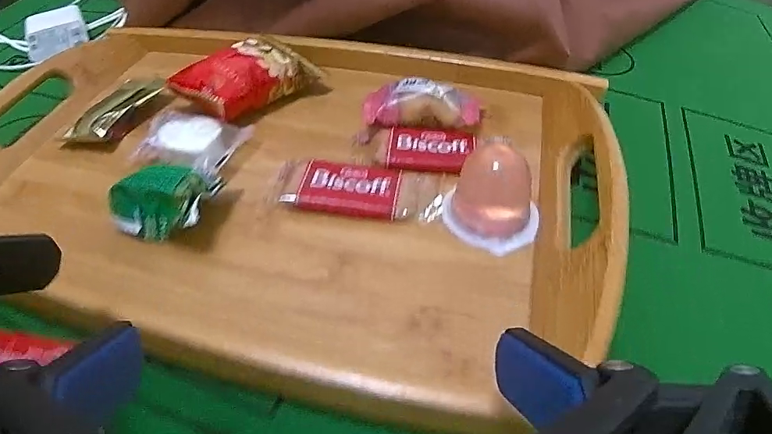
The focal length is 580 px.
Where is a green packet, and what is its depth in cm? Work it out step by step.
Pixel: (156, 203)
Edge pixels: (115, 222), (207, 177)
Apparent span = √((207 − 115)² + (222 − 177)²) = 102 px
Actual span ≈ 4.9 cm
Distance = focal length × actual span ÷ apparent span = 580 × 4.9 ÷ 102 = 27.9 cm
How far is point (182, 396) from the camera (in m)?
0.211
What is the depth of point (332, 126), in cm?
33.5
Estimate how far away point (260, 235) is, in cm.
26.7
